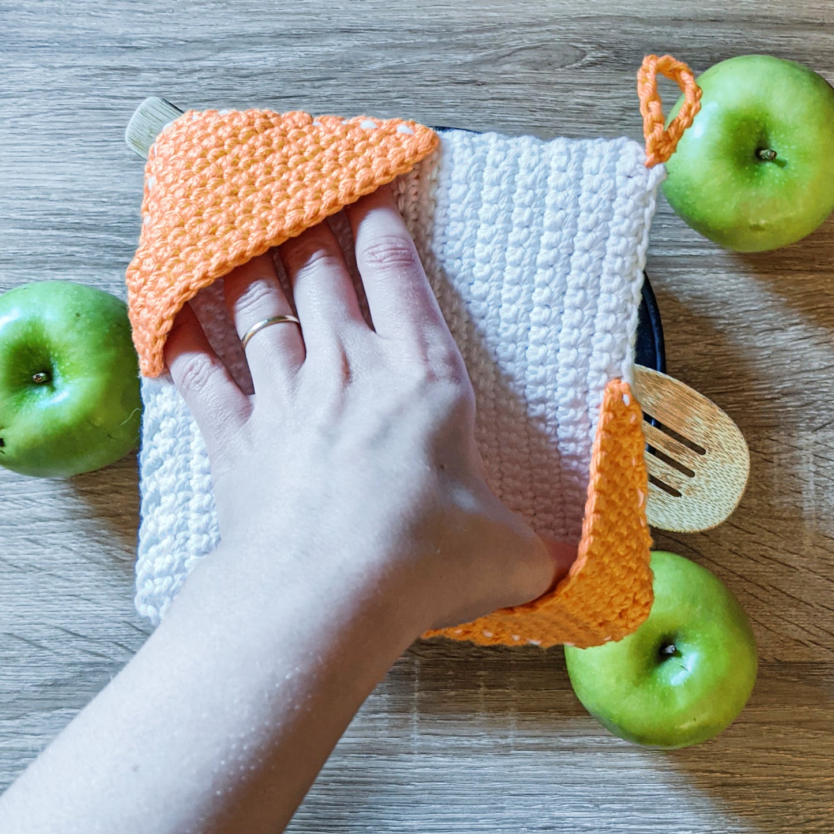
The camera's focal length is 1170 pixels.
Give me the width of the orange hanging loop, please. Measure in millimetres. Around 22 millimetres.
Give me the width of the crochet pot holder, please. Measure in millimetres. Around 204 millimetres.
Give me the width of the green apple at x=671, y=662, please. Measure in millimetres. Around 80 millimetres.
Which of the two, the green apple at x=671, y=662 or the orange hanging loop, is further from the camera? The green apple.
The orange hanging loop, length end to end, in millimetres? Around 39 millimetres.
